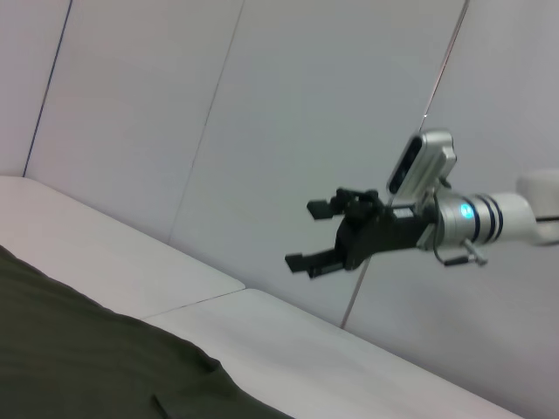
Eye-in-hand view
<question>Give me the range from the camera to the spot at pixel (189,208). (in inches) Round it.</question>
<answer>About 40 in</answer>
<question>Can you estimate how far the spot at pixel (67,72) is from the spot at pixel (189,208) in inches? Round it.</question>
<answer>About 16 in</answer>
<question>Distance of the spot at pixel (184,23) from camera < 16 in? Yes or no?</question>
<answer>No</answer>
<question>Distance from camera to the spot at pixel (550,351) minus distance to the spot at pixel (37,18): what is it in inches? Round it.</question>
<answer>About -9 in</answer>
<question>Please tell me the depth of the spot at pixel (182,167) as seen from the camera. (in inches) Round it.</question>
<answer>About 40 in</answer>
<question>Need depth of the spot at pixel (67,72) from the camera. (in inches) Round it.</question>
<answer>About 43 in</answer>
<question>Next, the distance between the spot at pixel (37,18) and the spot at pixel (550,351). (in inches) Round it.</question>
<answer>About 42 in</answer>
